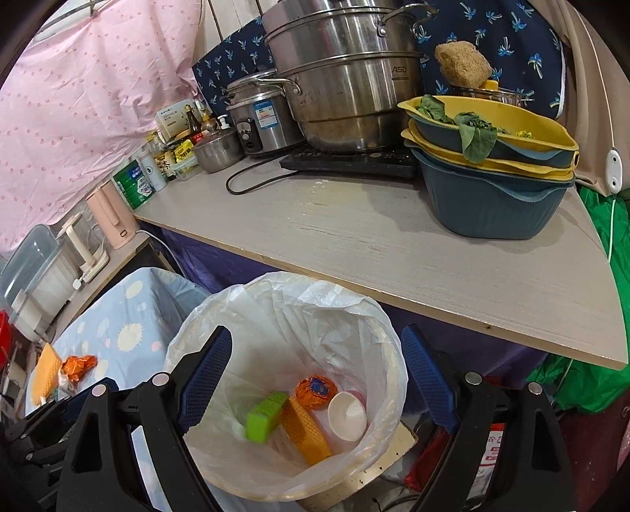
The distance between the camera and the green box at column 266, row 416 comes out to 297 millimetres.
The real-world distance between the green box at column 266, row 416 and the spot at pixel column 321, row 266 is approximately 230 millimetres.
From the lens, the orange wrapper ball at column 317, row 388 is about 368 millimetres away.
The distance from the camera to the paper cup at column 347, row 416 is 302 millimetres.
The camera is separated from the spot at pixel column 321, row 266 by 277 millimetres.
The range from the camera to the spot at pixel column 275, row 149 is 618 millimetres.
